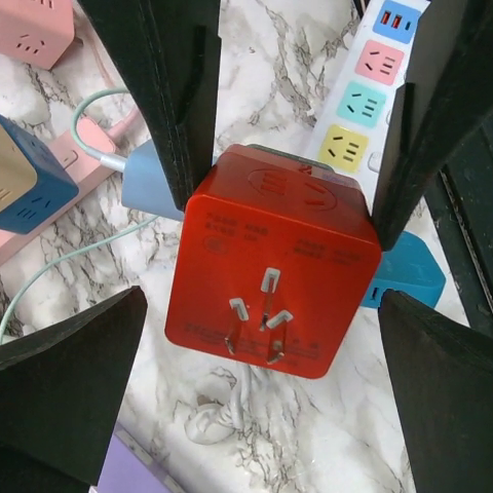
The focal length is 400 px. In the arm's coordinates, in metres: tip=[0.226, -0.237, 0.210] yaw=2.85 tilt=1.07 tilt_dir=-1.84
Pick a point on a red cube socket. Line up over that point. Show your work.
Red cube socket: pixel (279, 254)
Going straight down, the gripper lands at: (263, 302)
Gap right in the picture ≈ 0.008 m
Gap up in the picture ≈ 0.012 m
Picture right, in the arm's axes = (cos(yaw), sin(yaw)) = (cos(2.85), sin(2.85)) = (-0.958, 0.287)
Picture up, in the arm's axes = (-sin(yaw), cos(yaw)) = (-0.287, -0.958)
Move = gap right × picture right + gap up × picture up = 0.008 × (-0.958, 0.287) + 0.012 × (-0.287, -0.958) = (-0.011, -0.009) m
New position = tip + move = (0.226, -0.237) + (-0.011, -0.009) = (0.215, -0.246) m
Distance to move = √((-0.011)² + (-0.009)²) = 0.014 m
Lined up to begin with (within 0.02 m)? 0.014 < 0.02, so yes
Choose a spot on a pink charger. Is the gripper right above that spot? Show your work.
Pink charger: pixel (33, 31)
Going straight down, the gripper lands at: (263, 302)
Gap right in the picture ≈ -0.202 m
Gap up in the picture ≈ 0.230 m
Picture right, in the arm's axes = (cos(yaw), sin(yaw)) = (cos(2.85), sin(2.85)) = (-0.958, 0.287)
Picture up, in the arm's axes = (-sin(yaw), cos(yaw)) = (-0.287, -0.958)
Move = gap right × picture right + gap up × picture up = -0.202 × (-0.958, 0.287) + 0.230 × (-0.287, -0.958) = (0.128, -0.278) m
New position = tip + move = (0.226, -0.237) + (0.128, -0.278) = (0.354, -0.515) m
Distance to move = √(0.128² + (-0.278)²) = 0.306 m
Lined up (within 0.02 m)? 0.306 ≥ 0.02, so no
